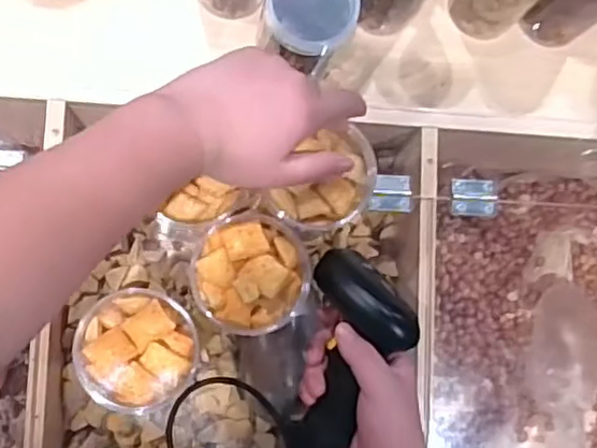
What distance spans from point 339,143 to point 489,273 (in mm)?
331

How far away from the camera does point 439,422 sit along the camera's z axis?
30.02 inches

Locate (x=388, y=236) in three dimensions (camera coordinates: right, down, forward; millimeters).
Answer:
(87, 14, 694)

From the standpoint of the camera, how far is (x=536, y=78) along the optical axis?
665 mm

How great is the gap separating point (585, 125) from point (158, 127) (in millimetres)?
421

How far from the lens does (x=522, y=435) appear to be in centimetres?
76.5

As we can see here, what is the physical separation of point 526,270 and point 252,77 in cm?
46.5

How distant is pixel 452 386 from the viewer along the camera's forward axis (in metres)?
0.763

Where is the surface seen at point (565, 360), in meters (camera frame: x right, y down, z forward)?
(0.292, 0.152, 0.778)

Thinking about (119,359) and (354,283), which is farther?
(354,283)

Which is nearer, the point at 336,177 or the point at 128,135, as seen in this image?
the point at 128,135

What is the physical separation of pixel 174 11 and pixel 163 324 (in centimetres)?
29.1

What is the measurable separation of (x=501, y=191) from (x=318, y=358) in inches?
13.79

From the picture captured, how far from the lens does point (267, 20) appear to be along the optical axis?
0.514 meters

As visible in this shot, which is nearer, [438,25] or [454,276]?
[438,25]

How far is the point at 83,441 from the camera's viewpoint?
2.068 feet

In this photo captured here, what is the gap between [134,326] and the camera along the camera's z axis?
0.473 metres

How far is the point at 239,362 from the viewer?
64.4 centimetres

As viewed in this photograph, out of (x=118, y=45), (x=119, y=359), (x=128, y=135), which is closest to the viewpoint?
(x=128, y=135)

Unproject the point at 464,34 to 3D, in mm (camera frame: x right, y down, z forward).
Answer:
(151, -172, 661)

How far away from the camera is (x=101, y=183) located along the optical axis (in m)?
0.371

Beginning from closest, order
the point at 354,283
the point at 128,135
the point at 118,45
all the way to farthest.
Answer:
the point at 128,135 → the point at 354,283 → the point at 118,45

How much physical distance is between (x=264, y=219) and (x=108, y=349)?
144mm
